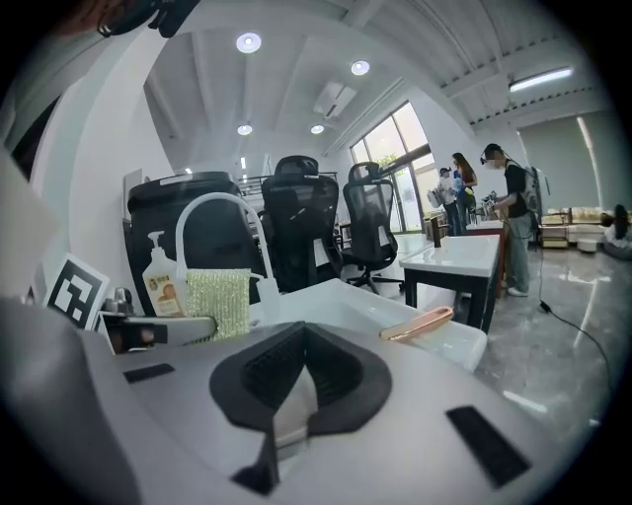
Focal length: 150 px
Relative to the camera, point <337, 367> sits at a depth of 7.0 centimeters.
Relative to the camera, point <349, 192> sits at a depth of 101.1 centimeters.
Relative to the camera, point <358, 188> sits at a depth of 102.8 centimeters.
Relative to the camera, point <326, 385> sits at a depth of 7.7 centimeters.
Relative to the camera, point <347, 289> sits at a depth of 46.6 centimeters.
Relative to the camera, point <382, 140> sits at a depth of 399.7 centimeters.
